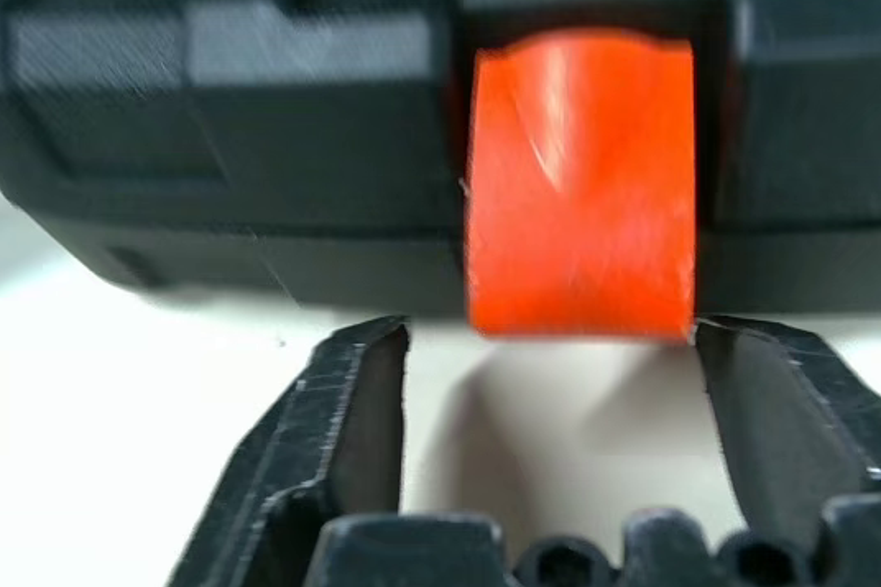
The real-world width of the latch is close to three centimetres.
